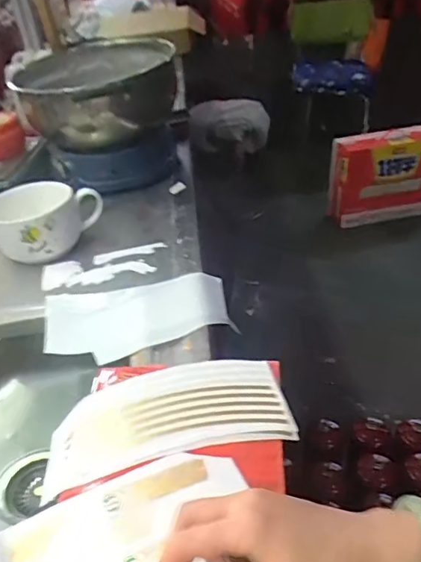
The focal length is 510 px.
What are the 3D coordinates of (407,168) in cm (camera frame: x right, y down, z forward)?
(95.4, -54.1, 253.4)

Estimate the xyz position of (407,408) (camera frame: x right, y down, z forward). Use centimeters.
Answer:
(60.8, 39.4, 154.2)

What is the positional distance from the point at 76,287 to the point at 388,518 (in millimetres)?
587

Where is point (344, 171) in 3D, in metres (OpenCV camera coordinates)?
(0.598, -0.484, 2.333)

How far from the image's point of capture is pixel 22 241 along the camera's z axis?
32.69 inches

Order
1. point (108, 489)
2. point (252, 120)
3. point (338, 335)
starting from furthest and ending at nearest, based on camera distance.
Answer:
1. point (252, 120)
2. point (338, 335)
3. point (108, 489)

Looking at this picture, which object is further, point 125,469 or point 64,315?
point 64,315

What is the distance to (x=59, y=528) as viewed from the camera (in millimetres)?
452

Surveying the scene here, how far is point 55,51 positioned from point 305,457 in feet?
3.202

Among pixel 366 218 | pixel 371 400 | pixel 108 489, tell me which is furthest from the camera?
pixel 366 218

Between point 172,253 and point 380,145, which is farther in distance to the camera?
point 380,145

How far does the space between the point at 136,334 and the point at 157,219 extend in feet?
0.916

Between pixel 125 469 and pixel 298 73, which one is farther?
pixel 298 73

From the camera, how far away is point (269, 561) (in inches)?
11.68

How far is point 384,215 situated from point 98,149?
1845 millimetres

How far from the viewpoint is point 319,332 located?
1.911 m

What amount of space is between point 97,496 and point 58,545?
5.5 centimetres

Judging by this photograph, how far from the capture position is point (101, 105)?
94.5 cm

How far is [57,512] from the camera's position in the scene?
1.535ft

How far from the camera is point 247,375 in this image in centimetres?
58.3

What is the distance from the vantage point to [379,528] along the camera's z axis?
31.7cm

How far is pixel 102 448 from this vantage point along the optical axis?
52.7 centimetres

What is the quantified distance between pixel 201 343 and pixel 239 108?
1.790 metres
